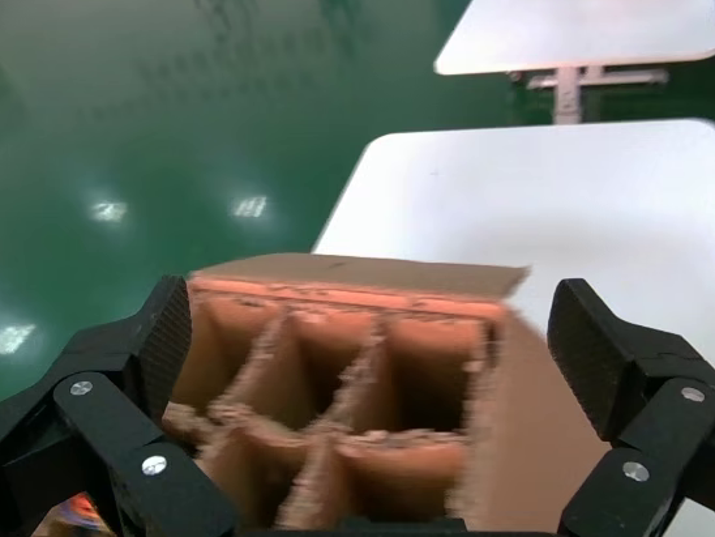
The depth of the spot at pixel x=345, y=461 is 34.4 centimeters.
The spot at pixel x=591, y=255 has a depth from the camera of 75.1 centimeters.
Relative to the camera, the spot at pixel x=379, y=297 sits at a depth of 40.2 centimeters.
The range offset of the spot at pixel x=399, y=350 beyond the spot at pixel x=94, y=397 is 31.1 centimeters.
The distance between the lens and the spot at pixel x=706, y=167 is 82.2 centimeters.
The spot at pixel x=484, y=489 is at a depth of 28.8 centimeters.
